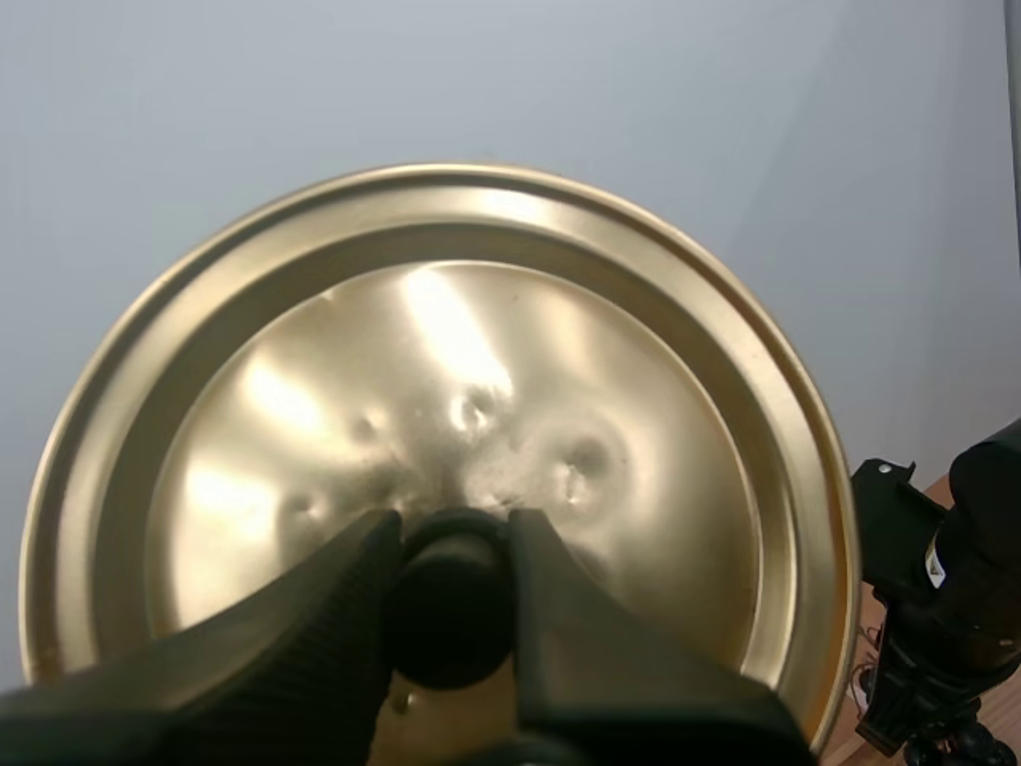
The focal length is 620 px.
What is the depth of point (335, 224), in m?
0.132
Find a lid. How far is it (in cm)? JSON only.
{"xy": [420, 339], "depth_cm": 13.8}
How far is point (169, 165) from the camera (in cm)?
33.2
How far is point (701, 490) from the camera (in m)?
0.139
